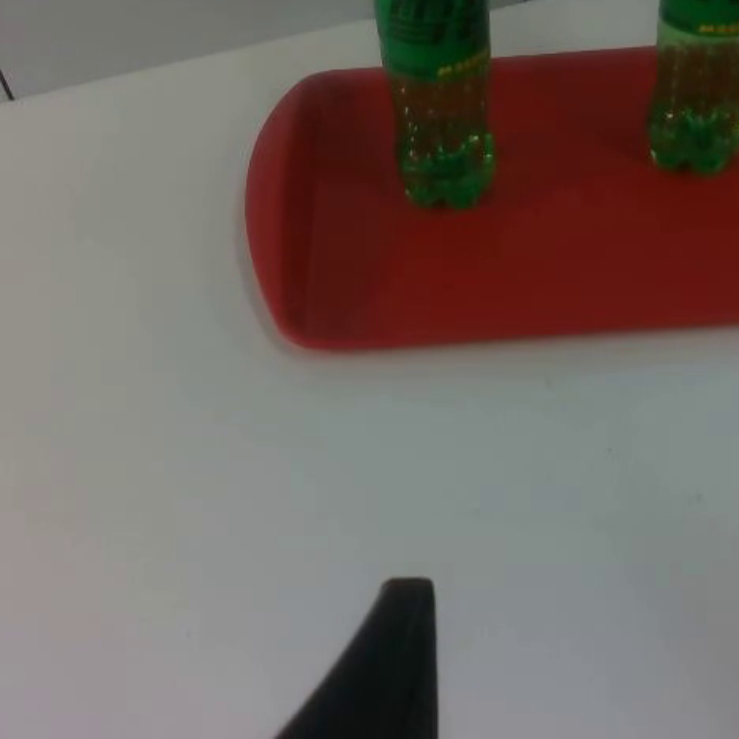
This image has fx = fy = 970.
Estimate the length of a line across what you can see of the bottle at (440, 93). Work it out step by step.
Real size ≈ 5.3 cm
Edges: (392, 96), (486, 91)
Apparent size = √((486 − 392)² + (96 − 91)²) = 94 px
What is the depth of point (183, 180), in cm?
62.4
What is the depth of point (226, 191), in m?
0.615
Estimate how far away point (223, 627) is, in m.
0.424
